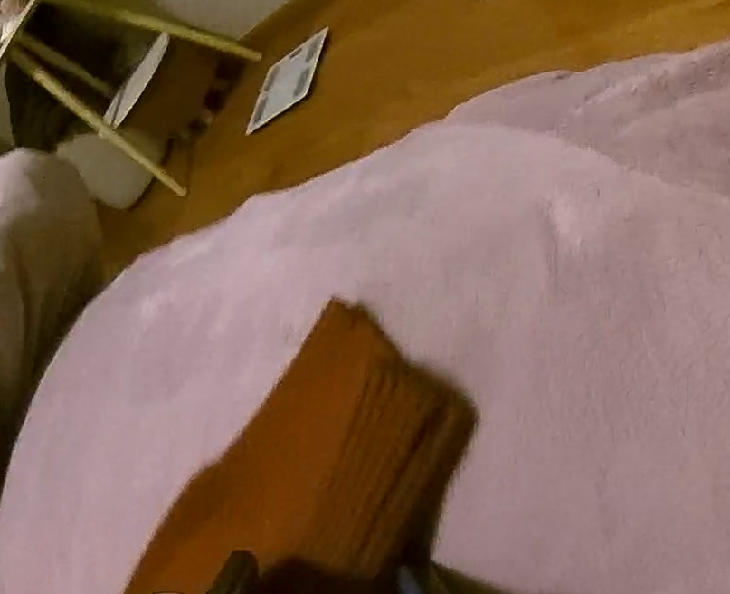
Of the small table seen at <17, 35> and the bed cover seen at <676, 340>, the one with the larger depth is the small table.
Of the spot at <507, 460> and the wood floor seen at <387, 7>, the more remote from the camera is the wood floor seen at <387, 7>.
The spot at <402, 27> appears at a camera distance of 1437 millimeters.
